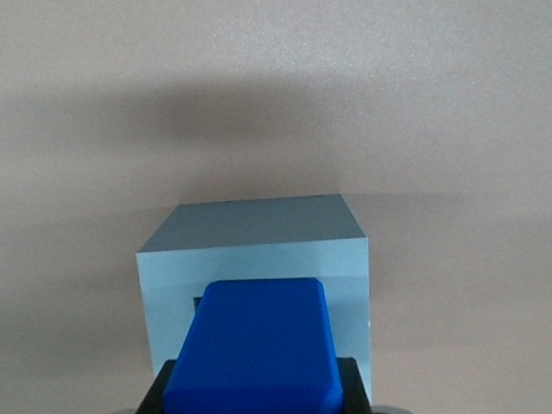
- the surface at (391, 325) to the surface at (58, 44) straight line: 23.5 cm
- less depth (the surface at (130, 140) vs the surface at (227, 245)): the surface at (227, 245)
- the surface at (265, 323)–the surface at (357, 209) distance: 12.7 cm
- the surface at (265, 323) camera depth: 15.1 cm
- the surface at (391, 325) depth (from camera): 27.9 cm
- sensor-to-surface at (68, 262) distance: 27.2 cm
